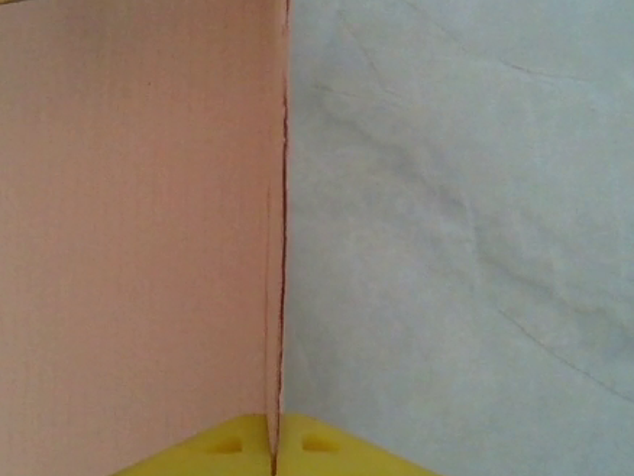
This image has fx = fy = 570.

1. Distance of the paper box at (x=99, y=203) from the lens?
Approximately 14.5 centimetres
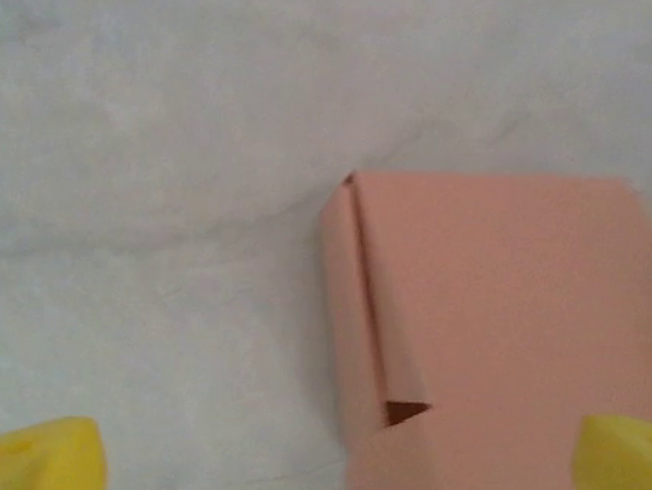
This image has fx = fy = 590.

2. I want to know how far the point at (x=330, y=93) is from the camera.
Approximately 30.8 centimetres
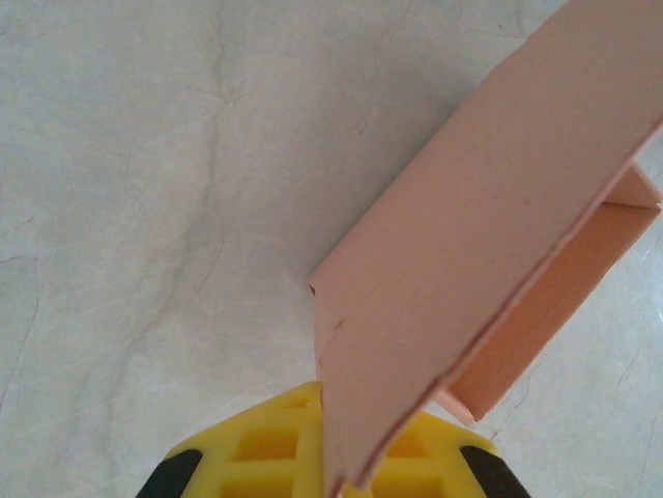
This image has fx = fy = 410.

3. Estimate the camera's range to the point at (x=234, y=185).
Approximately 20.4 centimetres
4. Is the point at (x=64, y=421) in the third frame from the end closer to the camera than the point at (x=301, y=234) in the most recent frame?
Yes
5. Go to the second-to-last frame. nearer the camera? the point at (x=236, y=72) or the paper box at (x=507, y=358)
The paper box at (x=507, y=358)
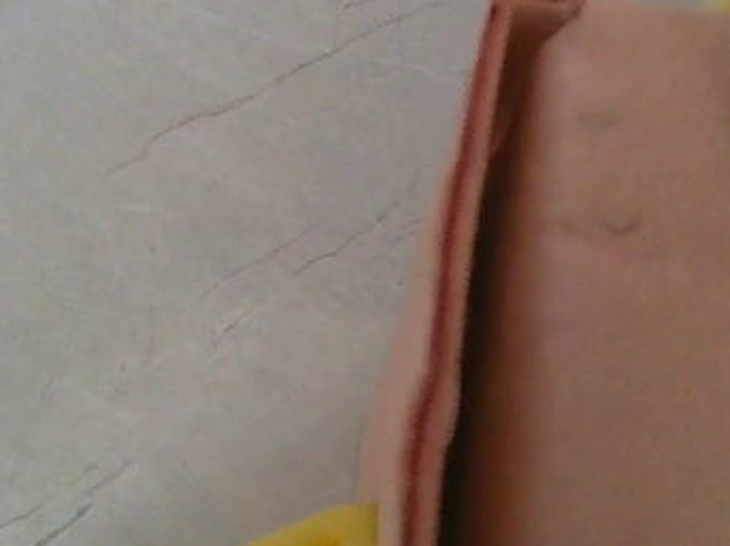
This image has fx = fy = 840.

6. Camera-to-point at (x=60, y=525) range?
Approximately 11.5 centimetres
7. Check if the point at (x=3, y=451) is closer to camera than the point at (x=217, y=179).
Yes
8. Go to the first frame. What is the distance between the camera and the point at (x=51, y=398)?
Approximately 14.1 centimetres
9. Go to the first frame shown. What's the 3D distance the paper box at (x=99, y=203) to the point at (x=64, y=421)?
Approximately 5.7 centimetres
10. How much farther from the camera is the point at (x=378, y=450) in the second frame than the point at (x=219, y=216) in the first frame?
5.3 centimetres
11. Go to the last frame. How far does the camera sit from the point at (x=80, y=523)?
Approximately 11.5 centimetres
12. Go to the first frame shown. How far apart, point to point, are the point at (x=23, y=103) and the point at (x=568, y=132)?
Approximately 15.4 centimetres
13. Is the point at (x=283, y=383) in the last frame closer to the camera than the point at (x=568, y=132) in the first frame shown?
Yes
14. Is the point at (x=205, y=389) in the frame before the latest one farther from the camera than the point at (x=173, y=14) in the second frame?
No
